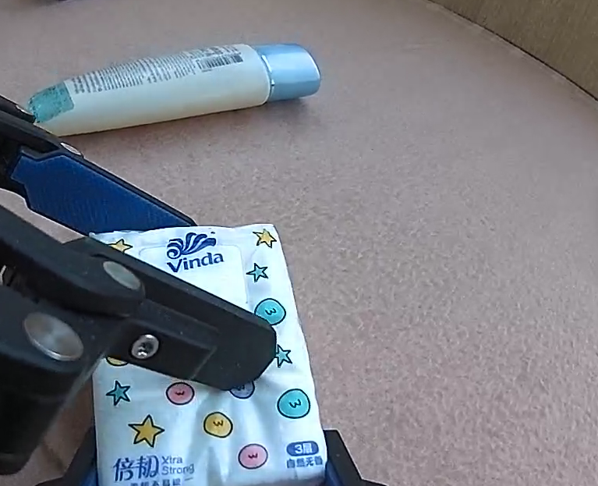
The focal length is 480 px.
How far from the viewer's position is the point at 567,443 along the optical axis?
14.7cm

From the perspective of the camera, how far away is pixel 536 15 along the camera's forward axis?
1.336 ft

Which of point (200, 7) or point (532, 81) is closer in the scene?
point (200, 7)

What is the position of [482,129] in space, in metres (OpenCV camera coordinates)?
(0.115, -0.073, 0.280)

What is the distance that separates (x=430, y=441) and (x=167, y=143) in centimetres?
16.5

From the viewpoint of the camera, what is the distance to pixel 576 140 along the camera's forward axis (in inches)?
12.35

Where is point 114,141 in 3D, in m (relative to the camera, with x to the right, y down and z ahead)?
(-0.083, -0.049, 0.207)

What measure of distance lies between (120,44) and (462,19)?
348mm

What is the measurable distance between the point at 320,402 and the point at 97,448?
0.07 metres

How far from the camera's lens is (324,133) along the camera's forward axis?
23.8 centimetres

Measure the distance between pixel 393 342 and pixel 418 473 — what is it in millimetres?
46

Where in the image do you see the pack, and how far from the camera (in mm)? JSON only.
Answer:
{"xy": [209, 391], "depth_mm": 98}

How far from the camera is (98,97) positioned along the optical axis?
192mm

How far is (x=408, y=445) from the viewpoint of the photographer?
137 millimetres

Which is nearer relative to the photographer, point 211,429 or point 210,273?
point 211,429

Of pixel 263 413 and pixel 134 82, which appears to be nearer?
pixel 263 413

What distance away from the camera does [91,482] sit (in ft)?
0.27

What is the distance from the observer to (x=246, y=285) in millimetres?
117
